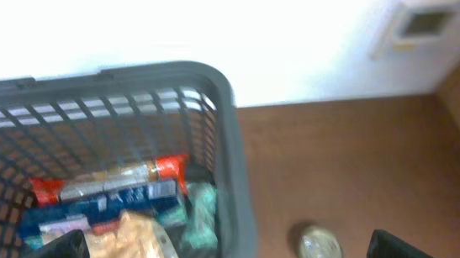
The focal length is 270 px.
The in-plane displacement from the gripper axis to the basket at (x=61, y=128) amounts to 27 centimeters to the left and 8 centimeters down.
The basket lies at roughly 43 centimeters from the camera.
